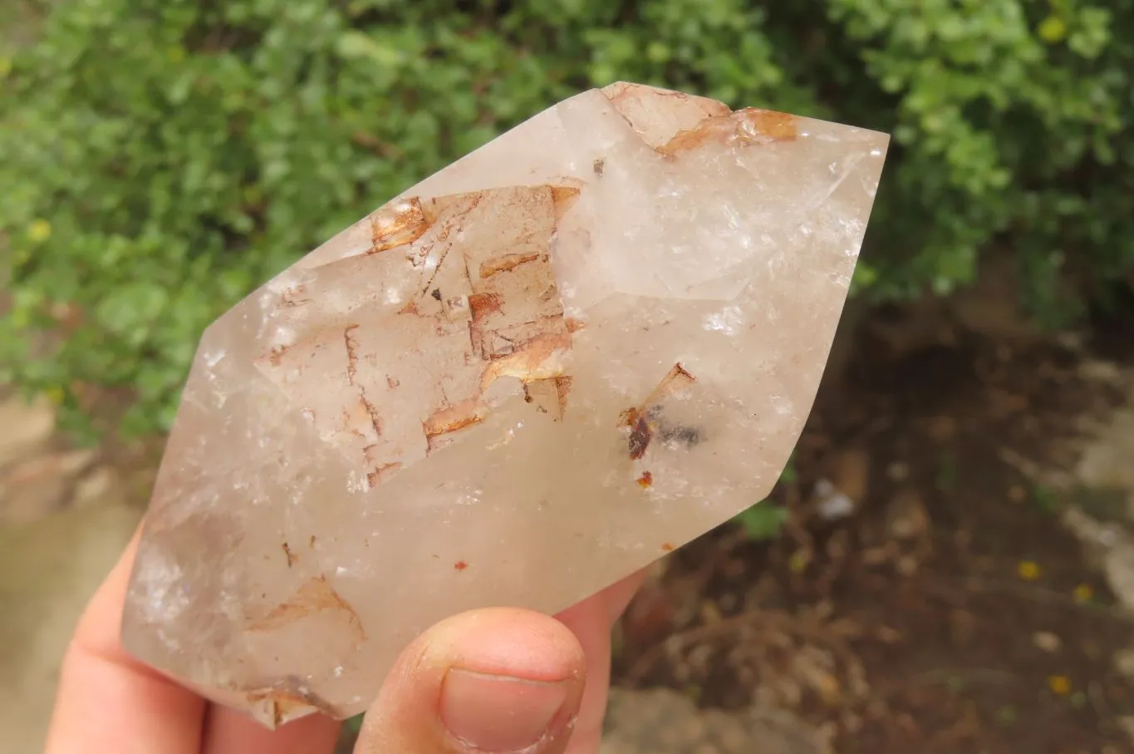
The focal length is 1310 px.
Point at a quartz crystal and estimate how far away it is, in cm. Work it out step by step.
Location: (497, 391)
Opposite edges: (128, 646), (882, 135)
Size in the image = √((882 − 128)² + (646 − 135)²) = 911 px
Real size ≈ 9.6 cm
Depth = focal length × real size ÷ size in the image = 1310 × 9.6 ÷ 911 = 13.8 cm
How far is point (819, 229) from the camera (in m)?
0.138
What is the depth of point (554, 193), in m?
0.138
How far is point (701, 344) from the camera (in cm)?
13.6
